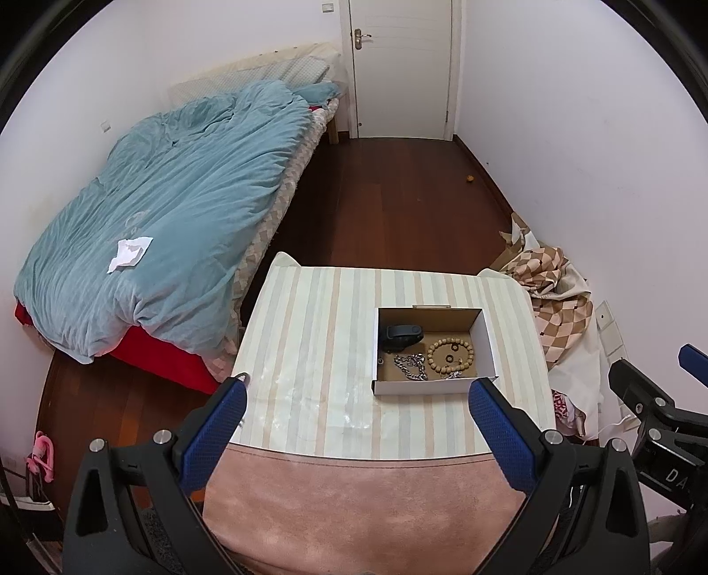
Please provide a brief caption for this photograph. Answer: Robot grippers facing a table in a bedroom
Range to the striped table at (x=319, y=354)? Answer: About 45.4 cm from the camera.
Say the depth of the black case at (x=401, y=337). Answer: It's about 41.4 cm away.
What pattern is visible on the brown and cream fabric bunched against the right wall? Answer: A checkered pattern
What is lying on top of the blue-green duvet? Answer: A piece of white paper or tissue
